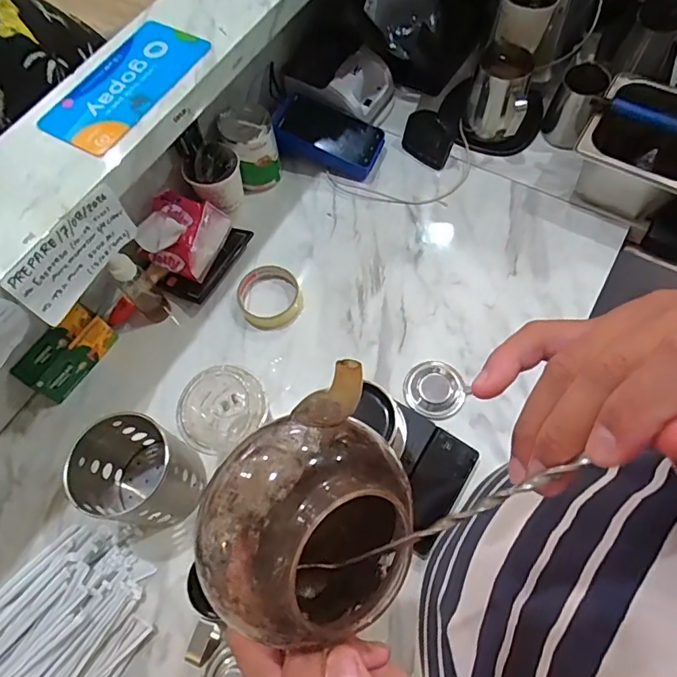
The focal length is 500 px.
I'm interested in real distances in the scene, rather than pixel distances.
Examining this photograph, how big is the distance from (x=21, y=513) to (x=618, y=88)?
0.916m

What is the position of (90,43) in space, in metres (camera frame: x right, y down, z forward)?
(-0.407, -0.485, 0.824)

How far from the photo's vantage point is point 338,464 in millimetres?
230

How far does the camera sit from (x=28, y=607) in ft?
1.691

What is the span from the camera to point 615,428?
154 millimetres

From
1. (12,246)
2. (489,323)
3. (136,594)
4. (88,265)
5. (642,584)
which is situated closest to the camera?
(642,584)

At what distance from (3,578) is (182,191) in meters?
0.508

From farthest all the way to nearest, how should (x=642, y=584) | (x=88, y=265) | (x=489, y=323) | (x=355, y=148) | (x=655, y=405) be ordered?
(x=355, y=148), (x=489, y=323), (x=88, y=265), (x=642, y=584), (x=655, y=405)

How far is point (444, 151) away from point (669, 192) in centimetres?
30.1

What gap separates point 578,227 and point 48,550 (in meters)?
0.779

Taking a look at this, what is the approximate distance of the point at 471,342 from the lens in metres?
0.639

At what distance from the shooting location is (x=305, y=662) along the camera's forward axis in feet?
0.753

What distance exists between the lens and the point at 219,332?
2.218 ft

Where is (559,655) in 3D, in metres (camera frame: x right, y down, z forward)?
(0.101, 0.144, 0.228)

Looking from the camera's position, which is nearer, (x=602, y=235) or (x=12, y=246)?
(x=12, y=246)

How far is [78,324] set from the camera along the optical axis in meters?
0.626

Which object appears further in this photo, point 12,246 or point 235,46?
point 235,46

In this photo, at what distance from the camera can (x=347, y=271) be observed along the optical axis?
2.286 feet

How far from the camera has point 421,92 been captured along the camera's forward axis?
815 millimetres

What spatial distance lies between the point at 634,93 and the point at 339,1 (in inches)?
16.17

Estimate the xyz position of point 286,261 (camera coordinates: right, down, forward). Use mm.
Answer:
(-74, -109, 707)

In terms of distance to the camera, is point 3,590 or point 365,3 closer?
point 3,590

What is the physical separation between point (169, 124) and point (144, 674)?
22.11 inches
